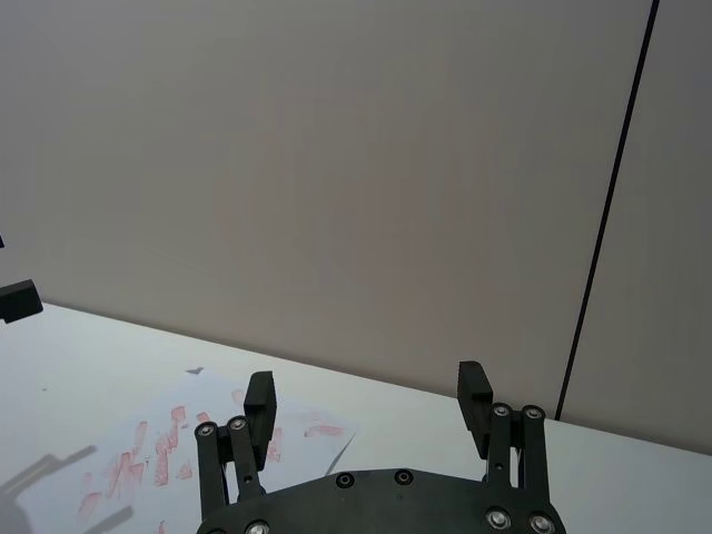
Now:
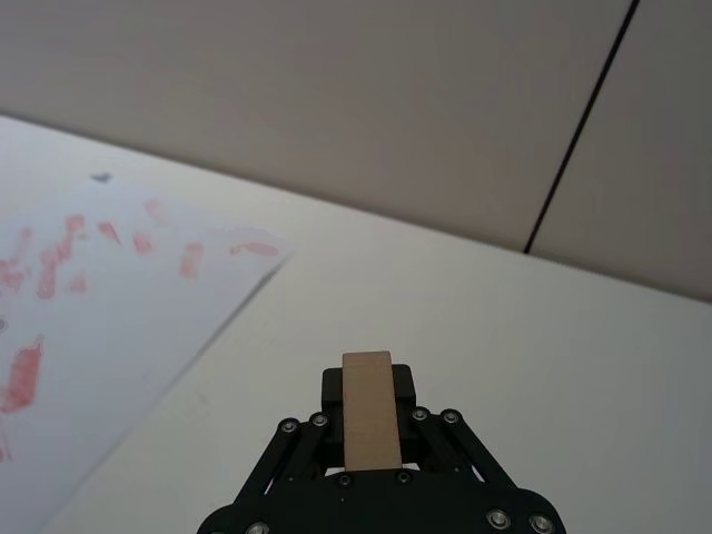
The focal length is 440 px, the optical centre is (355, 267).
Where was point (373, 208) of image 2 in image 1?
[418, 384]
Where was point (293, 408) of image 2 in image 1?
out of view
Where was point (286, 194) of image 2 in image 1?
[344, 375]
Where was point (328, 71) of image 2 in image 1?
[377, 283]
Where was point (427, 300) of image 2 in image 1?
[476, 471]
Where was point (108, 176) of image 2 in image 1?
[200, 369]
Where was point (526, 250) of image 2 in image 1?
[557, 416]
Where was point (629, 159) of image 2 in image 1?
[625, 340]
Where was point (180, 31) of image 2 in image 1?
[263, 259]
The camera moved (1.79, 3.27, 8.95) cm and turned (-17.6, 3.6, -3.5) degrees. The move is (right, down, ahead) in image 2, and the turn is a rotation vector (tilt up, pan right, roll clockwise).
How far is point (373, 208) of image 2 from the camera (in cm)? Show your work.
In image 1: (418, 384)
Lens distortion: small
With the camera's turn undone = (418, 384) rotated by (17.6, -3.6, 3.5) degrees = (385, 249)
Parallax in y = 249 - 208 = 41 px
Pixels from centre = 249 - 267 = -18 px
Depth = (focal length × move down - pixels from centre × move ahead) / parallax = (440 × 3.27 - (-18) × 8.95) / 41 = (1438.8 - (-161.1)) / 41 = 1599.9 / 41 = 39.0 cm
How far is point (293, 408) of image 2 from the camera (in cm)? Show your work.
In image 1: out of view, so can't triangulate
Depth ≈ 24.4 cm
